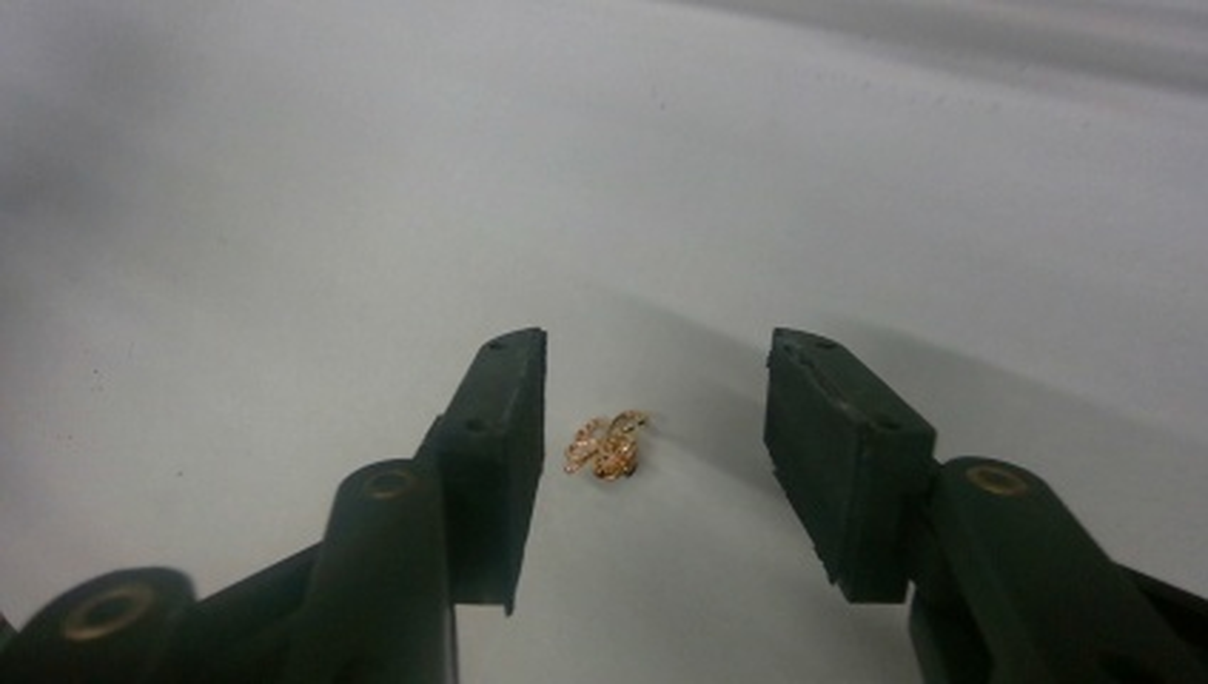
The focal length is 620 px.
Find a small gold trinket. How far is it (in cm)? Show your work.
Position in the image: (608, 443)
Edge pixels: (598, 478), (611, 416)
Size in the image = √((611 - 598)² + (478 - 416)²) = 63 px
True size ≈ 1.4 cm
Depth = focal length · true size / size in the image = 620 · 1.4 / 63 = 13.8 cm
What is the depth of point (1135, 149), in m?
0.114
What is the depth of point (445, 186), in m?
0.167
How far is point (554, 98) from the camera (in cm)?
16.0
